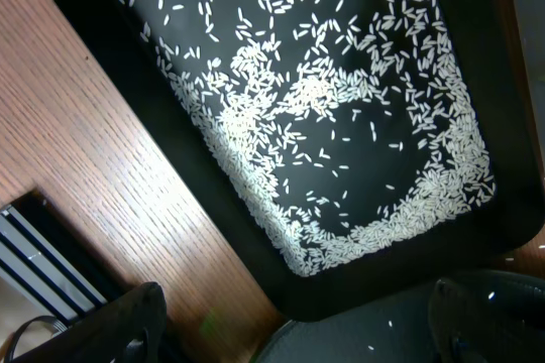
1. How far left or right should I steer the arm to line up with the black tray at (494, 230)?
Right 13.4 cm
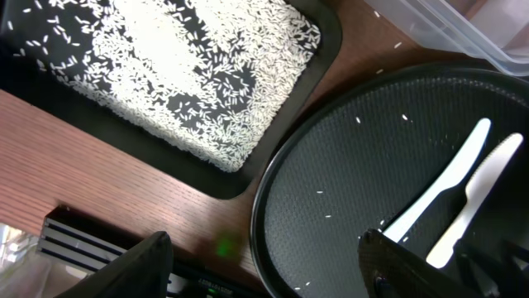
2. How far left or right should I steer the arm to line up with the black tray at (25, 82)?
Left 21.7 cm
